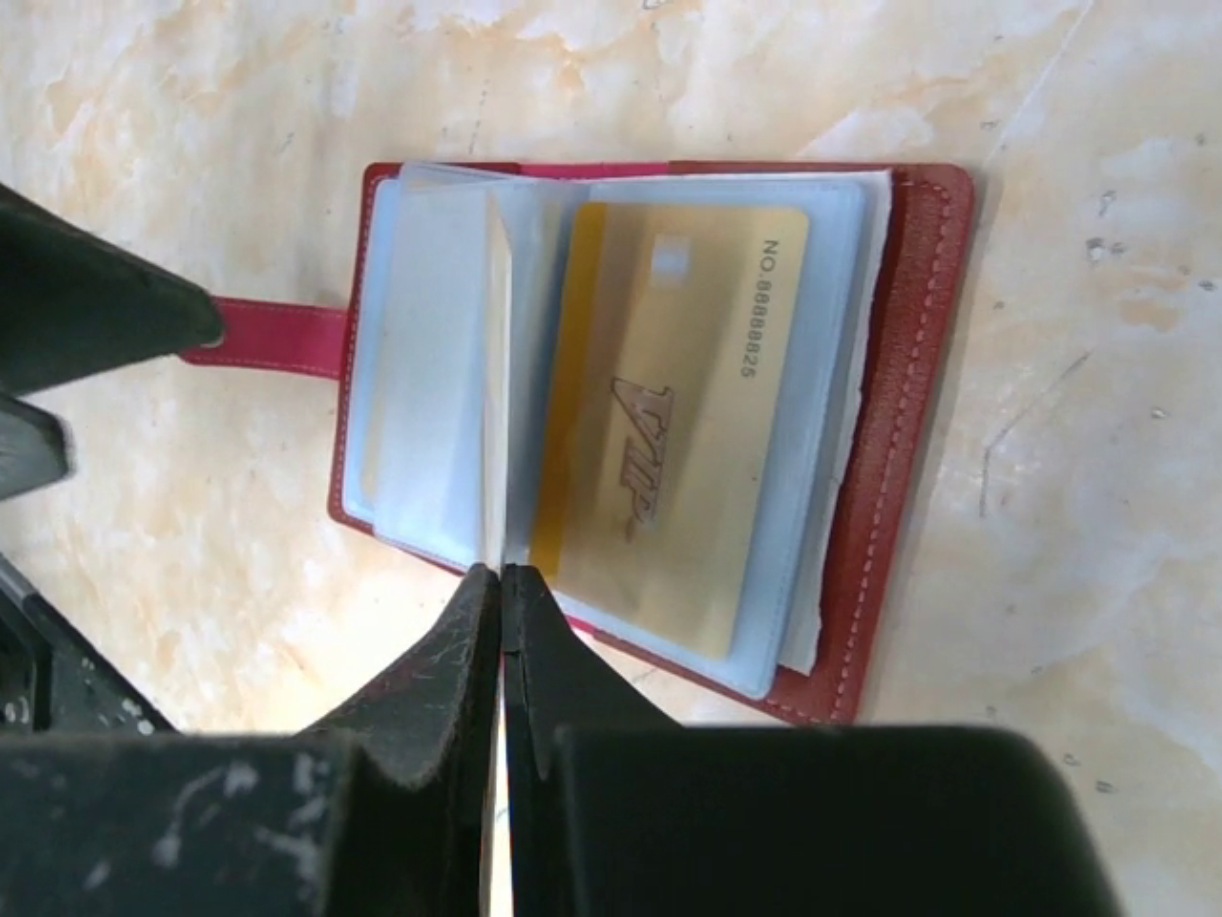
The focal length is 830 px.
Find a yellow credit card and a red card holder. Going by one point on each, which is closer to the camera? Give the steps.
Yellow credit card: at (682, 272), depth ~ 16.1 cm
Red card holder: at (294, 339), depth ~ 24.6 cm
Depths: 16.1 < 24.6
Answer: yellow credit card
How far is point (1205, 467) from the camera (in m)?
0.119
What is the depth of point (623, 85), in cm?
18.1
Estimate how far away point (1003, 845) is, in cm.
3.1
